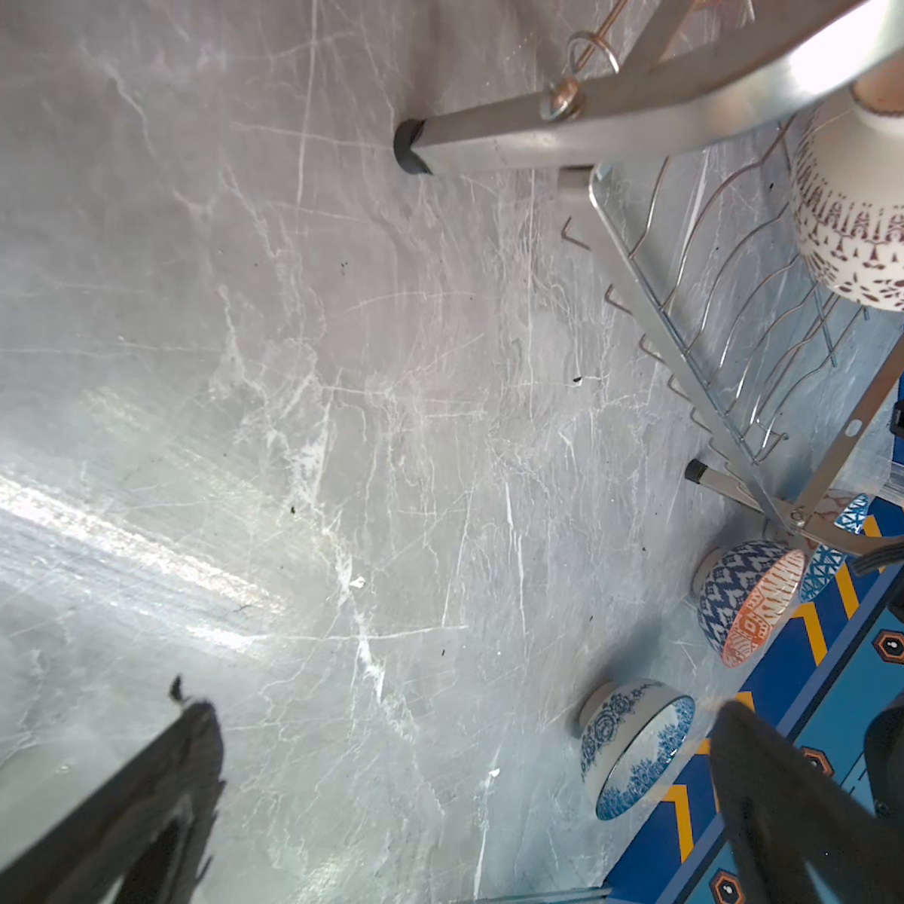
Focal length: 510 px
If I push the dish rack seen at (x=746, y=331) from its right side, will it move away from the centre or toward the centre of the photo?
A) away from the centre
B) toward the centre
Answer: B
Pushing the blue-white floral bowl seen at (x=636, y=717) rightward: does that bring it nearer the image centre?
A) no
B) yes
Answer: A
